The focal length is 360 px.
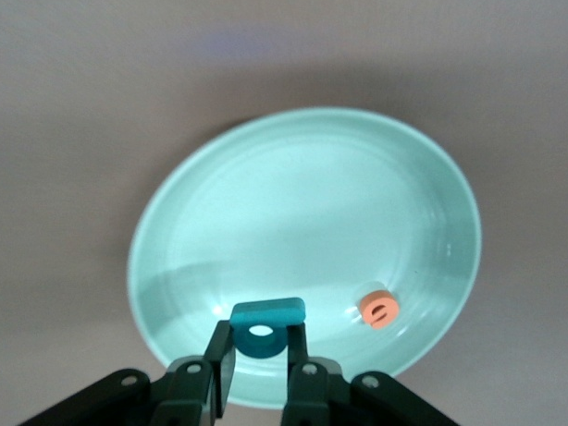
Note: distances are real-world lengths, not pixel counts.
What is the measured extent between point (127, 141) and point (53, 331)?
5.31 inches

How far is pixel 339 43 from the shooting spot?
174 millimetres

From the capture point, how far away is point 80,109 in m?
0.171

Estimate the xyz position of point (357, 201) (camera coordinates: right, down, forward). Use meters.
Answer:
(0.043, -0.006, 0.209)

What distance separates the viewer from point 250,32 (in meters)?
0.167

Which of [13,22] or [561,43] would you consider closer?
[13,22]

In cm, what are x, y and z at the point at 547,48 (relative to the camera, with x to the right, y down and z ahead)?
(14.1, -8.8, 18.9)

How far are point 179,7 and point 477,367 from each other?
332 mm

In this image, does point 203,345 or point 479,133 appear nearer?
point 479,133

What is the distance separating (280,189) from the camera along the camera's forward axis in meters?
0.199

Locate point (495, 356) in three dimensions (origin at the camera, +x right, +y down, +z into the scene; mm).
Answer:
(174, 118, 290)

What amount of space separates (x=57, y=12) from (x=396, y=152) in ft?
0.562

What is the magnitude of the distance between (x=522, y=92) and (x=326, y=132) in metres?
0.115

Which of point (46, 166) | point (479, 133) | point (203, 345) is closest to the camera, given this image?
point (46, 166)

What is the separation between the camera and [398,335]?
0.246 m

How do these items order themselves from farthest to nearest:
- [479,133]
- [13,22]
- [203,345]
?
1. [203,345]
2. [479,133]
3. [13,22]

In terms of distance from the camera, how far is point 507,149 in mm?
211

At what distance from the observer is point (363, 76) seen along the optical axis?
0.598 feet

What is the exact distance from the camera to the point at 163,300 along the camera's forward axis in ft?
0.683

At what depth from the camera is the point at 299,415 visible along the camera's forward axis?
0.295ft

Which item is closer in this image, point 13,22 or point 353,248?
point 13,22

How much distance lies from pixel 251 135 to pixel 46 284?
0.151 meters

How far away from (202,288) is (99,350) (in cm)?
8.6
